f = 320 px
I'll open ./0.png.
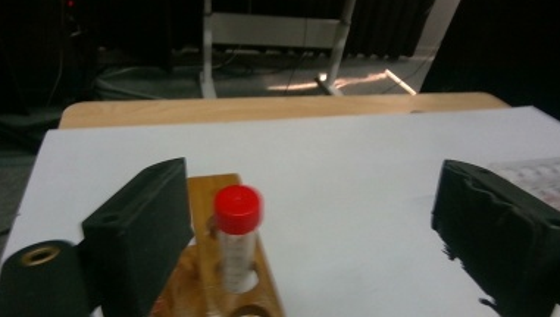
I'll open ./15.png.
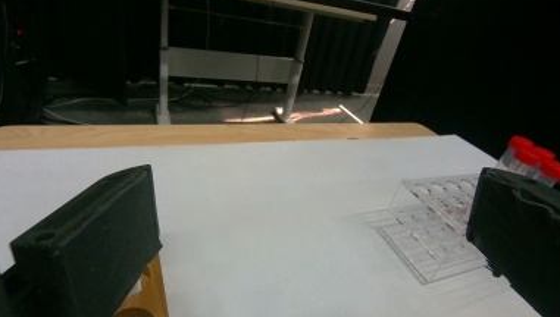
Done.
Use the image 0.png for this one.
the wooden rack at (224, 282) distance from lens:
6.0 inches
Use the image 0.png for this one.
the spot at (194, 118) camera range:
17.7 inches
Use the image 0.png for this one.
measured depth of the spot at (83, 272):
2.5 inches
